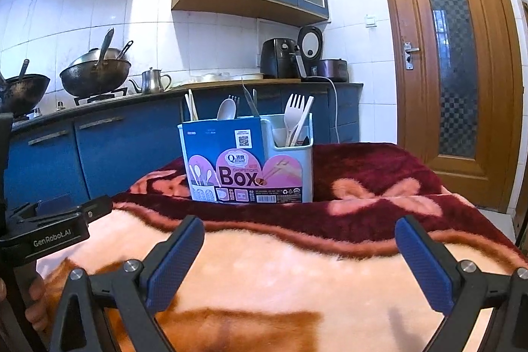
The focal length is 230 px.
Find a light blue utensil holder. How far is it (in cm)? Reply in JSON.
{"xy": [301, 157], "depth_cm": 29.2}
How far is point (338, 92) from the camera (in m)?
1.40
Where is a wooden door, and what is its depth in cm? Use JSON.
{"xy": [449, 58], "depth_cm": 111.2}
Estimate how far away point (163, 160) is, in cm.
66.8
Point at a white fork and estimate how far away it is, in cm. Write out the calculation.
Pixel: (294, 115)
Opposite edges: (286, 138), (298, 95)
Apparent span = √((298 − 286)² + (138 − 95)²) = 45 px
Real span ≈ 7.0 cm
Distance from the camera = focal length × real span ÷ apparent span = 230 × 7.0 ÷ 45 = 35.8 cm
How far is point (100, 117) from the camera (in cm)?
48.8
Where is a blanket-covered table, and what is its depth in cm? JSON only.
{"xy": [298, 259], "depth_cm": 18.9}
